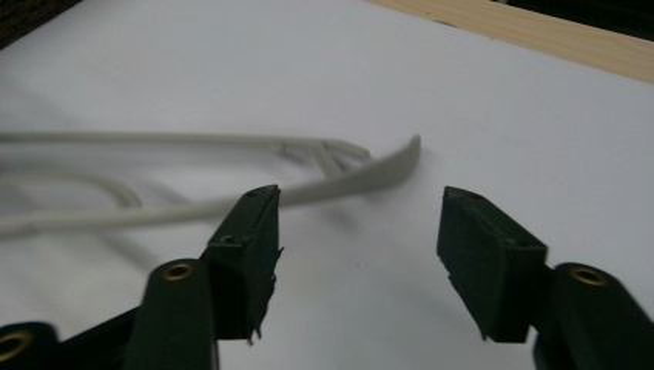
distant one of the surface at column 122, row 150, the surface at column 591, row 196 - The surface at column 122, row 150
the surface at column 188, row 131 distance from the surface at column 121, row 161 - 5.2 cm
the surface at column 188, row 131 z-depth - 25.7 cm
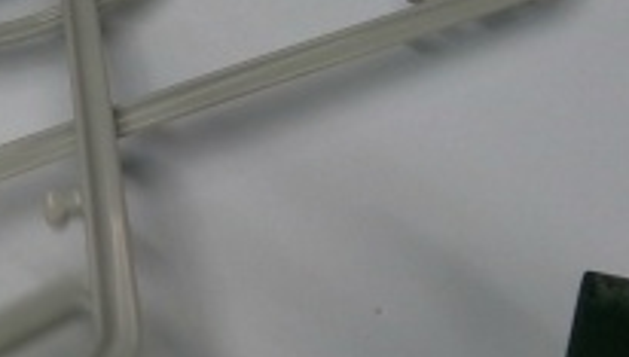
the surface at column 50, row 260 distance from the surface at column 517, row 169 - 13.5 cm
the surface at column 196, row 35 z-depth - 22.6 cm
